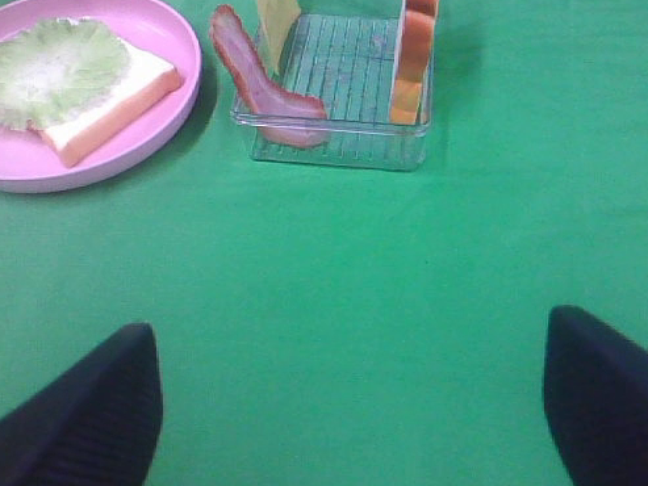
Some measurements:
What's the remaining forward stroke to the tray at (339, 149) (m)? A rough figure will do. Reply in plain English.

0.34 m forward.

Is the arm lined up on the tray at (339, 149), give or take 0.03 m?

No.

